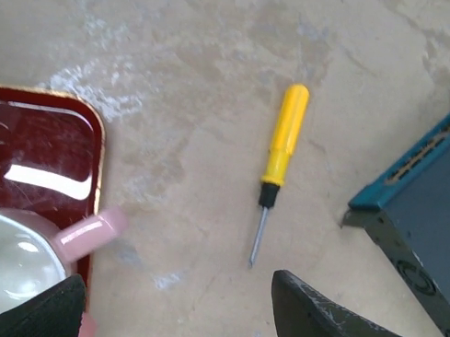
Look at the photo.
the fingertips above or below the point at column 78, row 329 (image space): above
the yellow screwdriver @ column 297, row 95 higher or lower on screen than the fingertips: higher
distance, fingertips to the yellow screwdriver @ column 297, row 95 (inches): 8
